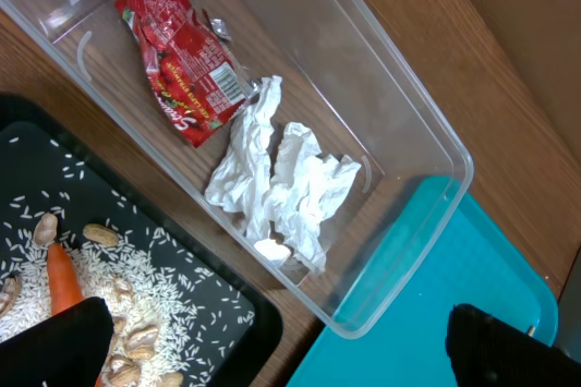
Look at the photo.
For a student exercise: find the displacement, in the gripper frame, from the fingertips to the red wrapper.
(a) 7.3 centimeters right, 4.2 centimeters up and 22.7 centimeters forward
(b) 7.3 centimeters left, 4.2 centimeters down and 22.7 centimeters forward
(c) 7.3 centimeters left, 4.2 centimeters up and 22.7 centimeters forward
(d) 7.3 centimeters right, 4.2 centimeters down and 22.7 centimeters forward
c

